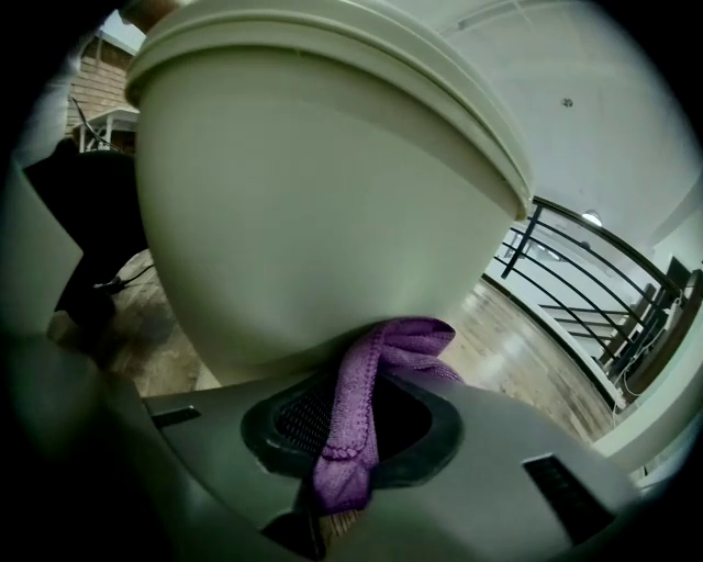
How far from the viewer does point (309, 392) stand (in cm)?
7.1

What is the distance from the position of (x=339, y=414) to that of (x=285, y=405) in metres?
0.031

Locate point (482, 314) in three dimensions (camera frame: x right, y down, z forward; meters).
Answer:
(0.695, 0.169, 0.765)

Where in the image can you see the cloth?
(357, 417)

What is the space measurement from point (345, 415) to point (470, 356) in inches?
23.06

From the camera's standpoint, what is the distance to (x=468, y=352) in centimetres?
47.8

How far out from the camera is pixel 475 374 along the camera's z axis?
15.72 inches

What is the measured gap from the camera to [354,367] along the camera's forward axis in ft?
0.296

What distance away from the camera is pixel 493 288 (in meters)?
1.336

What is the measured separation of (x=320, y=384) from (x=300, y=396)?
16 millimetres

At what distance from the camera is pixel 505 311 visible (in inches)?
36.38

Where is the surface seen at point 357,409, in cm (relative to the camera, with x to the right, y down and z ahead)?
(0.1, 6.4, 7.2)

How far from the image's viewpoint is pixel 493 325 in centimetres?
69.2

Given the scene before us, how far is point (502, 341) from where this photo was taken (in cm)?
58.5
